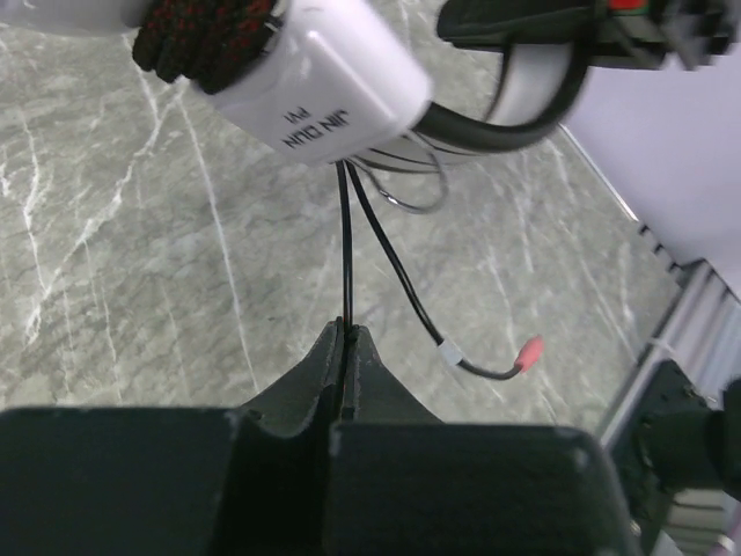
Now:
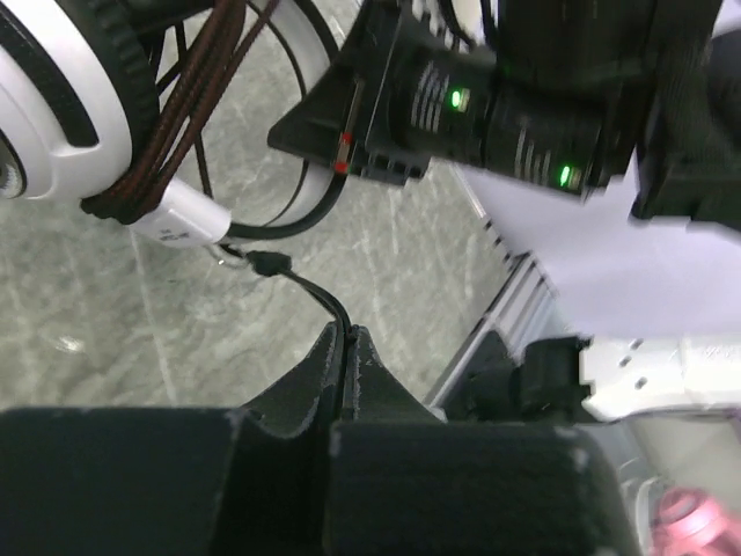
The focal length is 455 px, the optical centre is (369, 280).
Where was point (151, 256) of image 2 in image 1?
[248, 293]
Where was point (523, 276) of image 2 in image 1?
[700, 288]
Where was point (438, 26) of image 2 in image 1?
out of view
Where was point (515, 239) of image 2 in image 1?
[682, 242]
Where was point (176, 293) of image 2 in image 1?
[276, 332]
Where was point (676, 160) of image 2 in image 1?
out of view
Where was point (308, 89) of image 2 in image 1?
hidden
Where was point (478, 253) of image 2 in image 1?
[635, 264]
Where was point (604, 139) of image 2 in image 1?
out of view
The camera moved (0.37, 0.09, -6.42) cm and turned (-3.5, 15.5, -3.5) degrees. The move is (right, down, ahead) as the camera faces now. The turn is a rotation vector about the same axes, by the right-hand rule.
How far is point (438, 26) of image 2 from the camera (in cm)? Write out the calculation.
Match in image 1: out of view, so can't triangulate
Depth: about 24.6 cm
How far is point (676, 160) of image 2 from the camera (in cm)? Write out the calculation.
Match in image 1: out of view, so can't triangulate
Depth: about 17.1 cm
